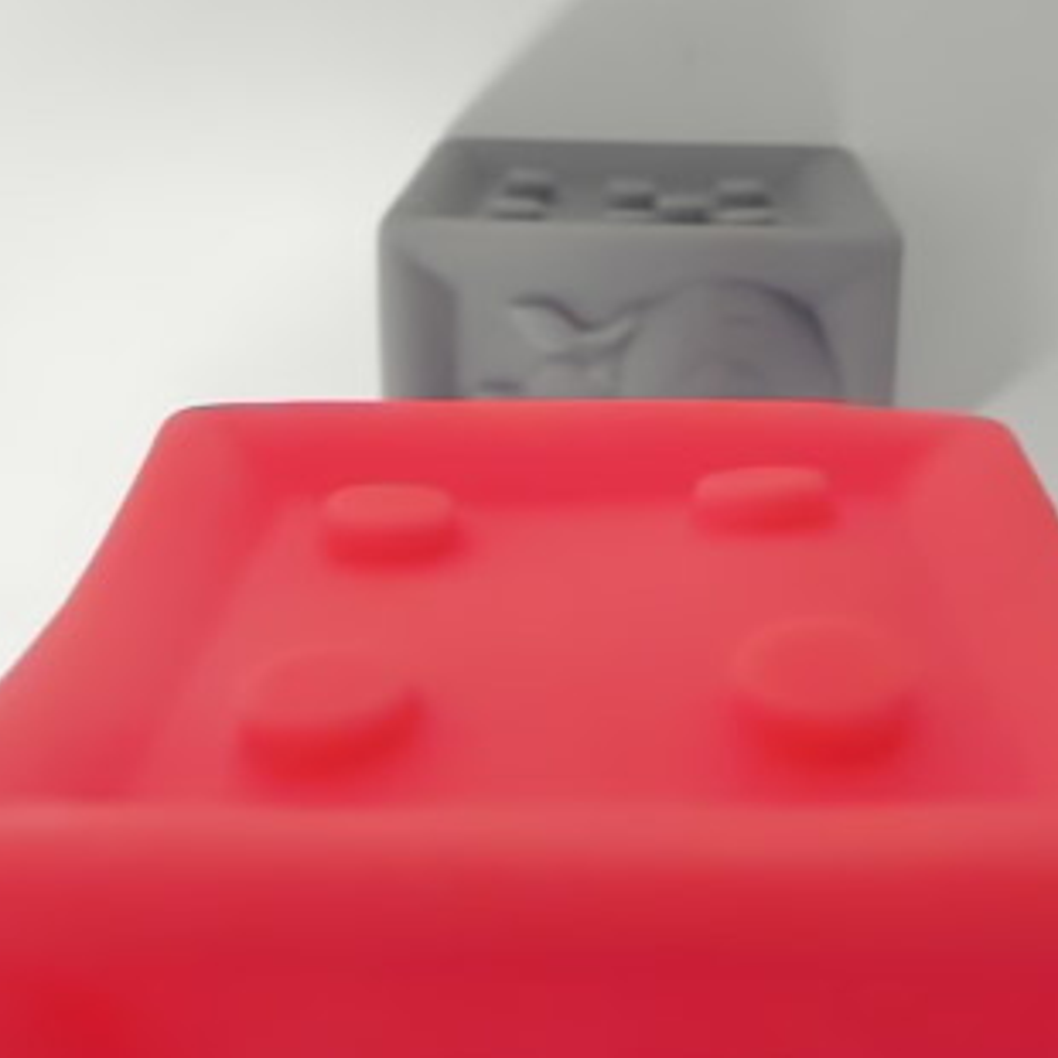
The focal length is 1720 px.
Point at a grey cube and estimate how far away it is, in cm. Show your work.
Location: (551, 271)
Opposite edges: (383, 267), (899, 271)
Size in the image = √((899 - 383)² + (271 - 267)²) = 516 px
True size ≈ 5.2 cm
Depth = focal length × true size / size in the image = 1720 × 5.2 / 516 = 17.3 cm
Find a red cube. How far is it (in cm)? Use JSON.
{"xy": [755, 783], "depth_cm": 7.1}
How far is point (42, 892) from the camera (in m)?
0.07
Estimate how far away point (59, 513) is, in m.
0.24
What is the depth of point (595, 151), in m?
0.22
